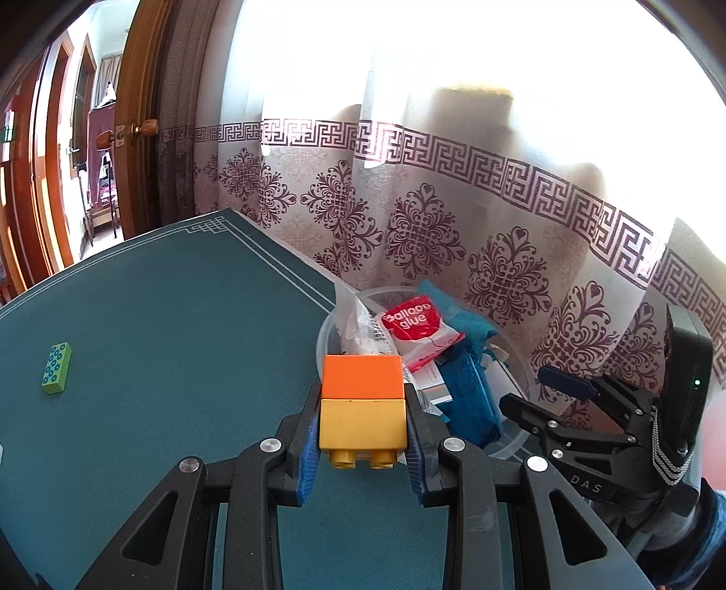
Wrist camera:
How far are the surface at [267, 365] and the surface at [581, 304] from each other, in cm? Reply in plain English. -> I get 30.2 cm.
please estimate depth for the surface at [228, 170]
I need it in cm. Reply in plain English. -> Estimated at 57.7 cm.
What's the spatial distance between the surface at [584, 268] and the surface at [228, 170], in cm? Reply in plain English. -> Best guess: 74.6 cm.
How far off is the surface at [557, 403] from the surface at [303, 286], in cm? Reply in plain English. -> It comes to 34.1 cm.
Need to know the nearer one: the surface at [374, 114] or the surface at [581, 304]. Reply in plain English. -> Going with the surface at [581, 304].
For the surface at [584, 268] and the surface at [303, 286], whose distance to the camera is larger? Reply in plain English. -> The surface at [303, 286], it's more distant.
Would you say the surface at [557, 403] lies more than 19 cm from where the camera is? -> Yes.
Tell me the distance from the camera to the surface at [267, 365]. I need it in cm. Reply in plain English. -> The surface at [267, 365] sits about 25.4 cm away.
